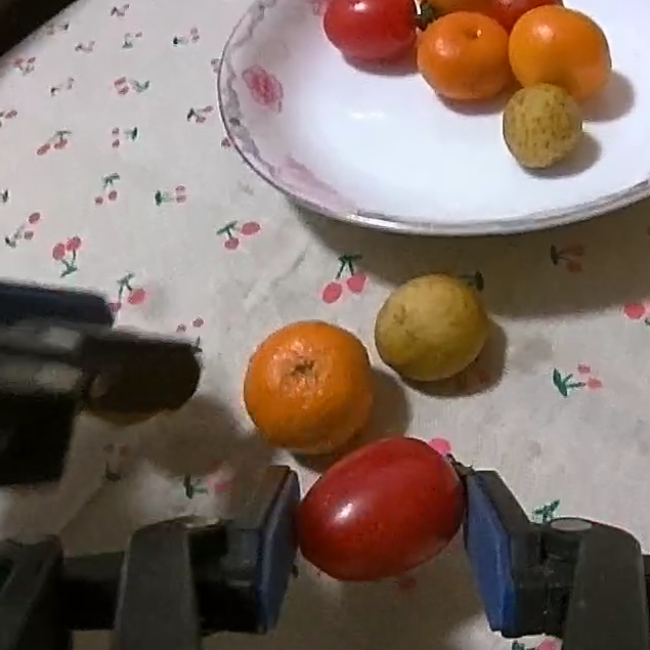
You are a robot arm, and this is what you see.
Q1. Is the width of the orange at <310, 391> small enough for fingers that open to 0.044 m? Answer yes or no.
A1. Yes

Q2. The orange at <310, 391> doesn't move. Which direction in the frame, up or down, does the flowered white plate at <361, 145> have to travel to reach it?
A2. Down

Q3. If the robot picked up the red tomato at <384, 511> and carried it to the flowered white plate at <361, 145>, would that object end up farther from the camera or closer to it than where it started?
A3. Farther

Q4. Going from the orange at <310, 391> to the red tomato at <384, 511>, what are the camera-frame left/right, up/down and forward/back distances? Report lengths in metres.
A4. Right: 0.018 m; down: 0.016 m; back: 0.054 m

